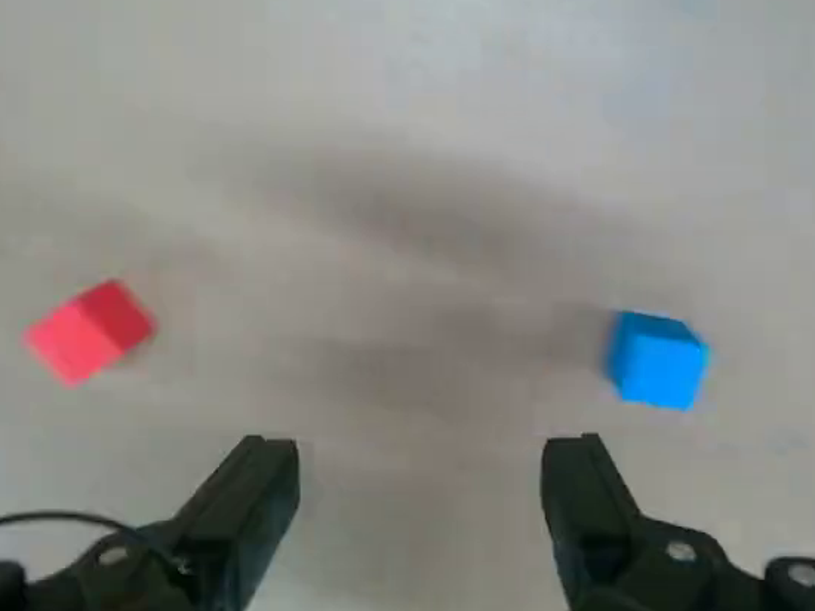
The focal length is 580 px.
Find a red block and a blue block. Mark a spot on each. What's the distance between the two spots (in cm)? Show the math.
Red block: pixel (91, 331), depth ≈ 27.0 cm
Blue block: pixel (655, 361), depth ≈ 27.6 cm
Difference in the image plane ≈ 27.0 cm
Depth difference = 27.6 − 27.0 = 0.6 cm
Distance = √(difference in the image plane² + depth difference²) = √(27.0² + 0.6²) = 27.0 cm
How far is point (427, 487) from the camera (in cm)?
33.4
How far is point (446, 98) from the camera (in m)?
0.272
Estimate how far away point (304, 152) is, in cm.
28.0
